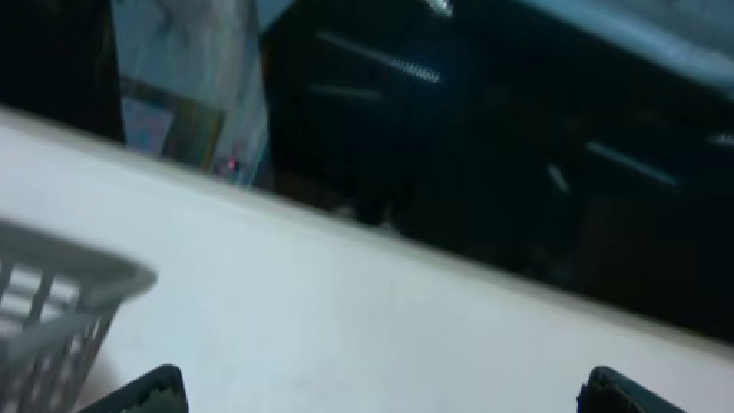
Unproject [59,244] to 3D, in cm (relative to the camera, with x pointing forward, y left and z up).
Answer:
(41.1, 26.9, -3.3)

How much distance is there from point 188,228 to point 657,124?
797 mm

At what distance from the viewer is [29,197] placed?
591 mm

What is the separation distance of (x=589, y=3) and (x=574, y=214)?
37.0 cm

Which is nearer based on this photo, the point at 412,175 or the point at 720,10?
the point at 412,175

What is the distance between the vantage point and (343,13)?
0.739m

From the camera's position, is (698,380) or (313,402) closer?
(313,402)

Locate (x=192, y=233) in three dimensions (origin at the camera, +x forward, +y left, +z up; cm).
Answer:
(62.1, 23.0, -3.5)

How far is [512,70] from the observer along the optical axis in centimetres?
78.1

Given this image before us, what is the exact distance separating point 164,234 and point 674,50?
0.910 metres

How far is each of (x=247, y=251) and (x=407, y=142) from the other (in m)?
0.299

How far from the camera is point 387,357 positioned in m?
0.662

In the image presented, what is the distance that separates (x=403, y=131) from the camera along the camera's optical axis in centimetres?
74.2

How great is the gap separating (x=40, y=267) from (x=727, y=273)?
1.022 metres

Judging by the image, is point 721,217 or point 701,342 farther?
point 721,217

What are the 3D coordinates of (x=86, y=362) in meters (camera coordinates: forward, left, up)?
(0.373, 0.225, -0.125)

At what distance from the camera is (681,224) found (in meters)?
0.807

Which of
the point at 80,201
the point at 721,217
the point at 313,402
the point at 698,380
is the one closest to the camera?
the point at 80,201

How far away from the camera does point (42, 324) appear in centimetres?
25.4

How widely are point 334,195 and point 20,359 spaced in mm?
512

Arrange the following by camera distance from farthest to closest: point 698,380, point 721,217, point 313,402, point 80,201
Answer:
point 721,217
point 698,380
point 313,402
point 80,201

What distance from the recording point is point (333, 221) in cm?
65.5

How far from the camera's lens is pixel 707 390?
0.736 meters
